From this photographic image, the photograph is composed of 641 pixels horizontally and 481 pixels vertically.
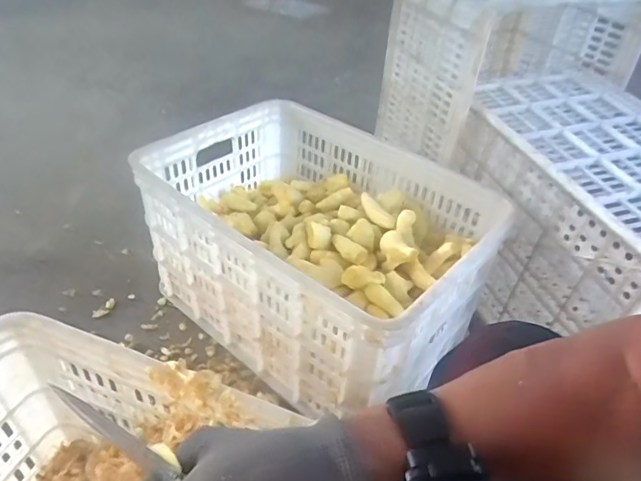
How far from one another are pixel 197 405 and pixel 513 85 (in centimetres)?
83.6

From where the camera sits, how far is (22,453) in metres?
0.58

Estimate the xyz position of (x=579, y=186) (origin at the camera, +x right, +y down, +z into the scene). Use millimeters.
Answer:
(366, -77, 689)

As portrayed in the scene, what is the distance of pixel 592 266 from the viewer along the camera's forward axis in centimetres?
66.0

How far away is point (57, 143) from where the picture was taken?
1.22 m

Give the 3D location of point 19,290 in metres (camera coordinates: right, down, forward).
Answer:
(-0.559, 0.093, 0.906)

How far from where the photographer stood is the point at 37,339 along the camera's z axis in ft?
1.67

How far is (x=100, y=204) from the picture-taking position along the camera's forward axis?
3.734ft

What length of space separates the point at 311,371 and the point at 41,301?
0.55 m

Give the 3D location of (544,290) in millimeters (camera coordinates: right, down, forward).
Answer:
(343, 76, 746)

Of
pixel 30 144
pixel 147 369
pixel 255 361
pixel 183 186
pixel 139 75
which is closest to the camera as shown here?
pixel 147 369

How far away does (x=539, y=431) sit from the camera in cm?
26.8

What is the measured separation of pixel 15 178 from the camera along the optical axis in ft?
3.71

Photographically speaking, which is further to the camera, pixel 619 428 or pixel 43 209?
pixel 43 209

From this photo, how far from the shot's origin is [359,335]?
1.808 feet

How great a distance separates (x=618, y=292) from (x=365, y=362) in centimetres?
34.2

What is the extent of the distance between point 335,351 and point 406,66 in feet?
2.12

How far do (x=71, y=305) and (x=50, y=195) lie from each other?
33.4cm

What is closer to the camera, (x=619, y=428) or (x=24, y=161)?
(x=619, y=428)

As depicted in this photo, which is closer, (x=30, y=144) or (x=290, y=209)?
(x=290, y=209)

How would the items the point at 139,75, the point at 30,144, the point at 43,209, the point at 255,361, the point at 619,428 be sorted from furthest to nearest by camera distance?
1. the point at 139,75
2. the point at 30,144
3. the point at 43,209
4. the point at 255,361
5. the point at 619,428

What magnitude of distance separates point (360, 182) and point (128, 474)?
24.49 inches

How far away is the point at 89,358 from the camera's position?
0.50 m
